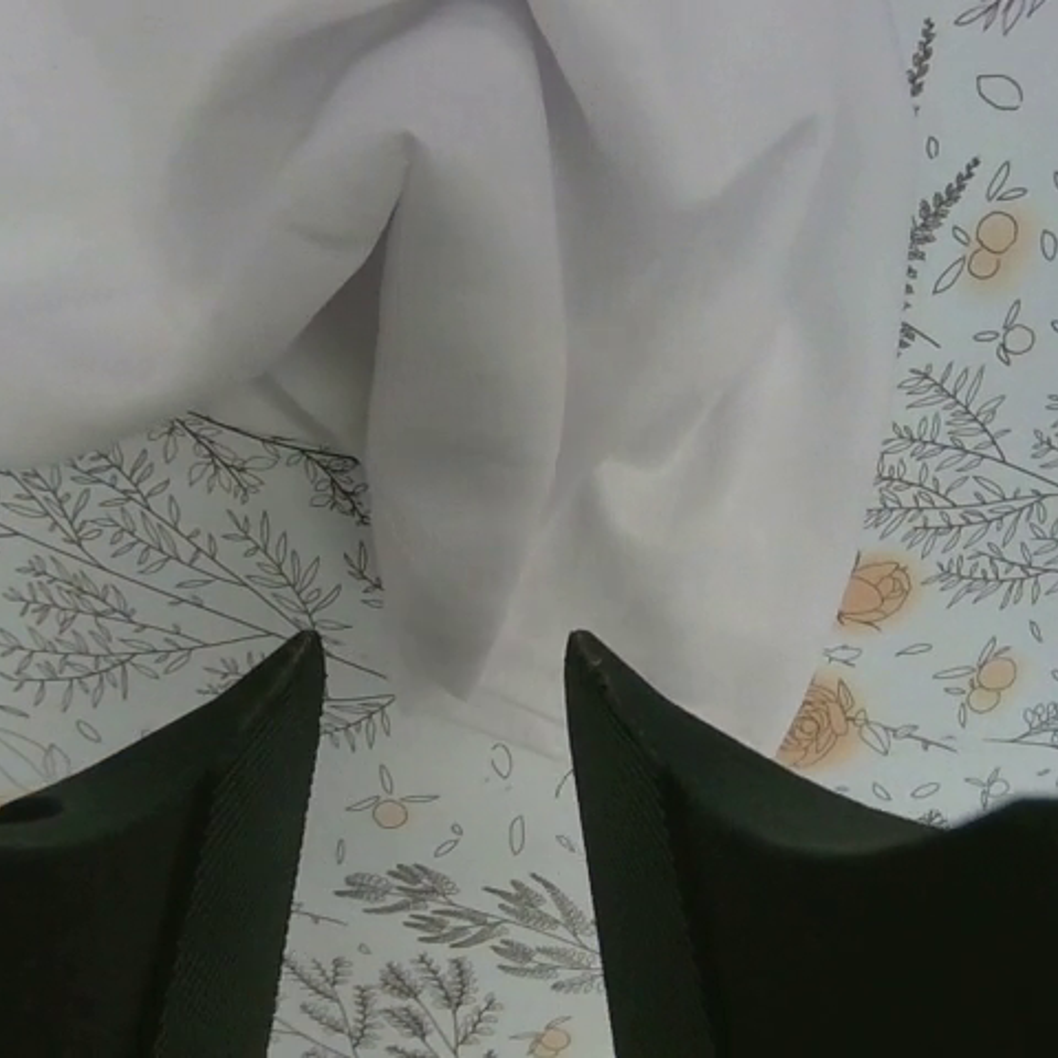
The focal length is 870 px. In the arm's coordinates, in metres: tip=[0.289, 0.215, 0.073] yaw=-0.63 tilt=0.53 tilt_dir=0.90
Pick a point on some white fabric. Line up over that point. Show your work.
White fabric: at (45, 225)
Spot straight below the gripper: (440, 558)
Offset right in the picture ≈ -0.079 m
Offset up in the picture ≈ 0.069 m
Picture right, in the arm's axes = (cos(yaw), sin(yaw)) = (cos(-0.63), sin(-0.63)) = (0.808, -0.589)
Picture up, in the arm's axes = (-sin(yaw), cos(yaw)) = (0.589, 0.808)
Move = offset right * picture right + offset up * picture up = -0.079 * (0.808, -0.589) + 0.069 * (0.589, 0.808) = (-0.023, 0.102) m
Goal = tip + move = (0.289, 0.215) + (-0.023, 0.102) = (0.266, 0.317) m
Length of the move = sqrt((-0.023)^2 + 0.102^2) = 0.105 m
Already lined up (within 0.02 m)? 0.105 >= 0.02, so no
